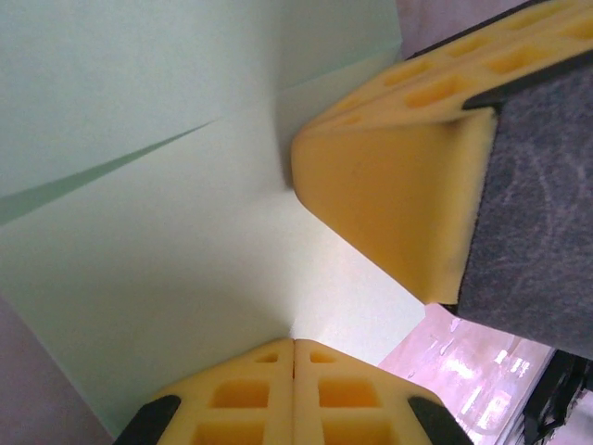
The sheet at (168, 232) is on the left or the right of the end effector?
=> left
